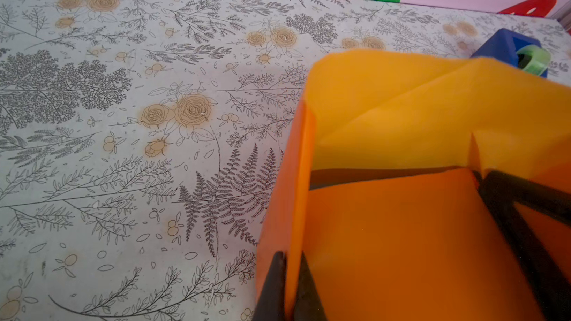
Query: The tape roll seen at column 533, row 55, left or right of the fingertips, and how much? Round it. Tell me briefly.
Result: 32 cm right, approximately.
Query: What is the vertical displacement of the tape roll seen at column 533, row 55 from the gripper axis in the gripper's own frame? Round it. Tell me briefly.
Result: Looks like 3 cm up.
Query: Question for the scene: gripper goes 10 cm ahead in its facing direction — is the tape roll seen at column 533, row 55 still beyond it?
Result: yes
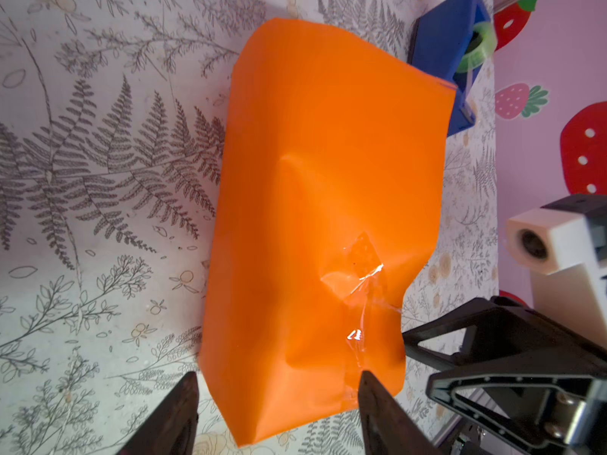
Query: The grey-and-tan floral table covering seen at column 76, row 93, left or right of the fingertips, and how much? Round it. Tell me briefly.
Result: 11 cm left, approximately.
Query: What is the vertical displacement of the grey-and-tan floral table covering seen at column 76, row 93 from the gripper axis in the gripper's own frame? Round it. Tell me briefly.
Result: Looks like 9 cm up.
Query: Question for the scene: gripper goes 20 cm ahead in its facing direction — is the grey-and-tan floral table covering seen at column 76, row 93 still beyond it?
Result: no
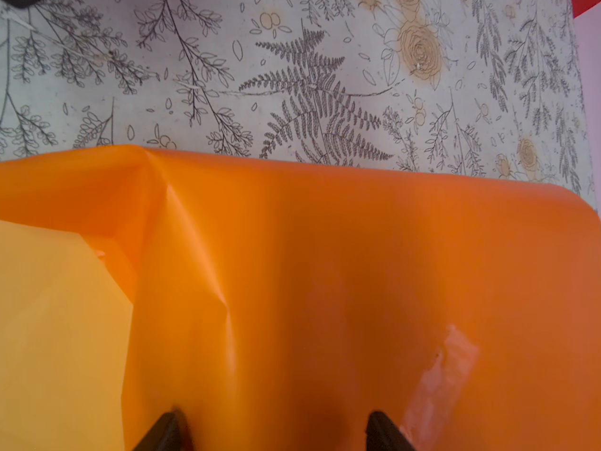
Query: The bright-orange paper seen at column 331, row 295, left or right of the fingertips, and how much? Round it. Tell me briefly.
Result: 2 cm right, approximately.
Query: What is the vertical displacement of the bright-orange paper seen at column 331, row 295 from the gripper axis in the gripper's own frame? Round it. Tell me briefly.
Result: Looks like 3 cm up.
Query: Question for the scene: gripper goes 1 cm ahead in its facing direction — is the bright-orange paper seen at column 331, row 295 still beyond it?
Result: yes
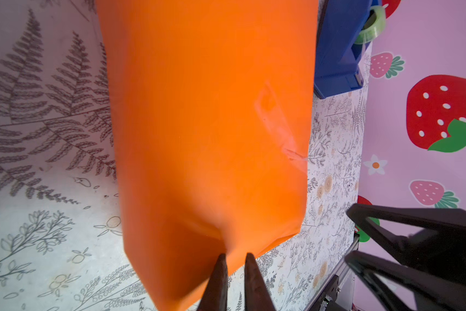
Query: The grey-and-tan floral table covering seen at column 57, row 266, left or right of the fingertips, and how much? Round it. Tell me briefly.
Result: 11 cm left, approximately.
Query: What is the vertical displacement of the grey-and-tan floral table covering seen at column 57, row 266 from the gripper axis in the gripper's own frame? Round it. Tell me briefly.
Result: Looks like 2 cm down.
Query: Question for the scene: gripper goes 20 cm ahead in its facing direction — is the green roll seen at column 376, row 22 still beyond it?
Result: yes
